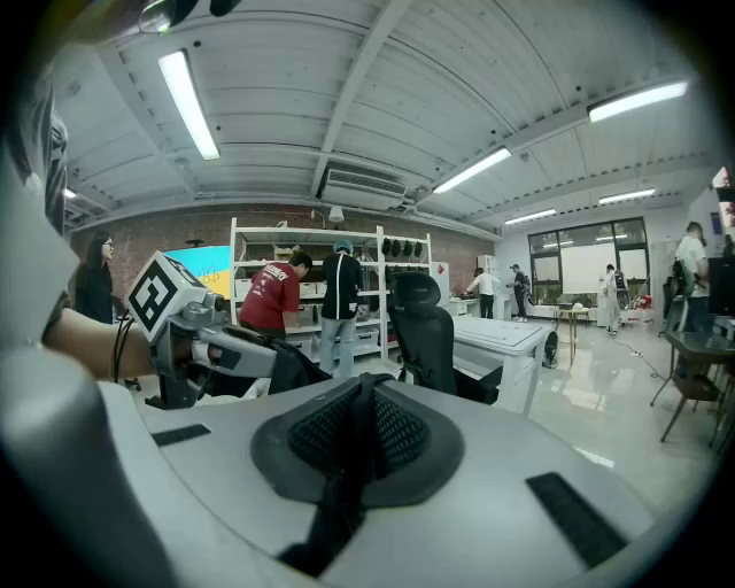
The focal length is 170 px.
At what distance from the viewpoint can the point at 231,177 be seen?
2067 mm

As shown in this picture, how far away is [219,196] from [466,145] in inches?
148.59

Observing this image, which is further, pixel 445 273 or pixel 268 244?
pixel 445 273

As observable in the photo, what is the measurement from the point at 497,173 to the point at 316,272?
140.92 inches

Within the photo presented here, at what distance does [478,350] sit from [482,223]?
17.006ft

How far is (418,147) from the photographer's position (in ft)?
6.199

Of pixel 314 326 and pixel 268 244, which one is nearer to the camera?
pixel 314 326

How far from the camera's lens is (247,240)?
230.2 centimetres

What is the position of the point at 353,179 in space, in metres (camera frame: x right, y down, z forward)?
(-0.193, -1.649, 2.293)

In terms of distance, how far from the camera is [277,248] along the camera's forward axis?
2.058m

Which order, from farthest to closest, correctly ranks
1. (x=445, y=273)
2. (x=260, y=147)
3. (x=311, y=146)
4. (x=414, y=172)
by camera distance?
1. (x=445, y=273)
2. (x=414, y=172)
3. (x=311, y=146)
4. (x=260, y=147)

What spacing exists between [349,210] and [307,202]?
2.648 ft

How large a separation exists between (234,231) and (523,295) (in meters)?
6.693

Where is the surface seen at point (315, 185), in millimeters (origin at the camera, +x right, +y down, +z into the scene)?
(-819, -1710, 2480)

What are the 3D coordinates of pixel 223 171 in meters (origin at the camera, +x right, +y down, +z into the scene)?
(-2.173, -1.830, 1.873)

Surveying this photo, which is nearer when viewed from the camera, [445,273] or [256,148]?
[256,148]

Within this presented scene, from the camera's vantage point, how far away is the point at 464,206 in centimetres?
362.4

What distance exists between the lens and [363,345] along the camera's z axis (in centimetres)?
252.0

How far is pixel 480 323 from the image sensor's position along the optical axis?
1.168 metres

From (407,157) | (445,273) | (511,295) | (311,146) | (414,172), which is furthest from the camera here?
(511,295)

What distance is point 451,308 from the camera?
136.57 inches

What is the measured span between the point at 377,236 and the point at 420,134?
1503 millimetres

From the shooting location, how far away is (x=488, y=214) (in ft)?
11.884
